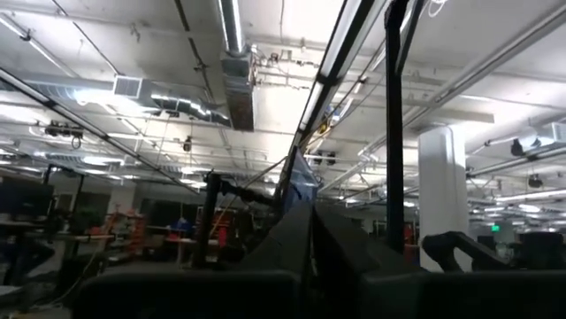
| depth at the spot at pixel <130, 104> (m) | 3.46 |
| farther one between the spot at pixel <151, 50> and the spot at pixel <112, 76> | spot at pixel <112, 76> |
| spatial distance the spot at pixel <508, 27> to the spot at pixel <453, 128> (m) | 1.59 |
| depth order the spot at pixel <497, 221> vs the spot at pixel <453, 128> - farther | spot at pixel <497, 221> |
